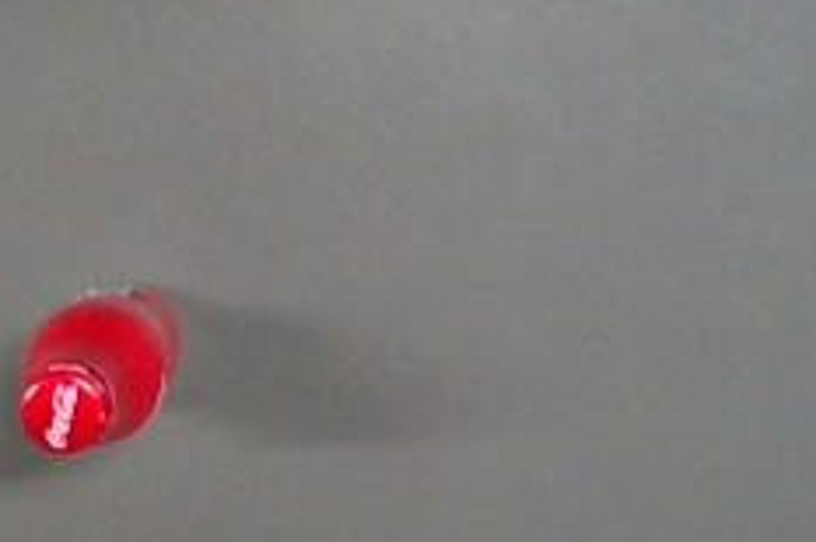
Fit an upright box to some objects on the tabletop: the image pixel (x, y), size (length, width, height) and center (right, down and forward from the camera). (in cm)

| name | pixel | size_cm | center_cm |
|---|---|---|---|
| red bottle | [96, 368] | [5.1, 4.2, 17.9] | [-11.4, 3.2, 50.7] |

